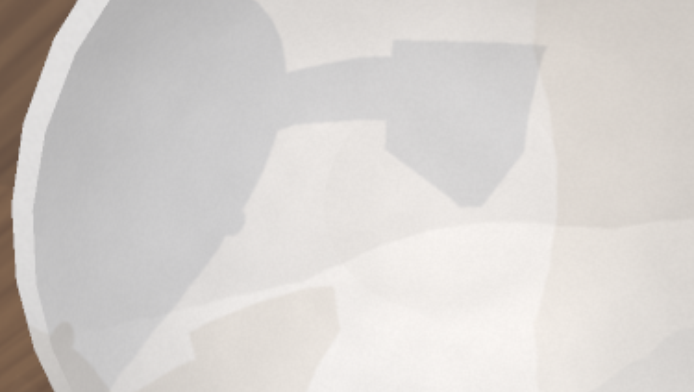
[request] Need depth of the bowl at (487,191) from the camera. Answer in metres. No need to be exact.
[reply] That's 0.14 m.
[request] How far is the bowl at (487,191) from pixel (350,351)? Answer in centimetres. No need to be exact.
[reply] They're about 5 cm apart.
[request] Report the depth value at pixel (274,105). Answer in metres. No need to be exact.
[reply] The depth is 0.13 m.
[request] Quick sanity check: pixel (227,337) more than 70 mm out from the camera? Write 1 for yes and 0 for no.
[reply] 1
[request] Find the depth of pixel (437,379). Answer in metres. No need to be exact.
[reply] Roughly 0.16 m from the viewpoint.
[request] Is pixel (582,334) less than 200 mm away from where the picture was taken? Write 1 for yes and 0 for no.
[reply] 1
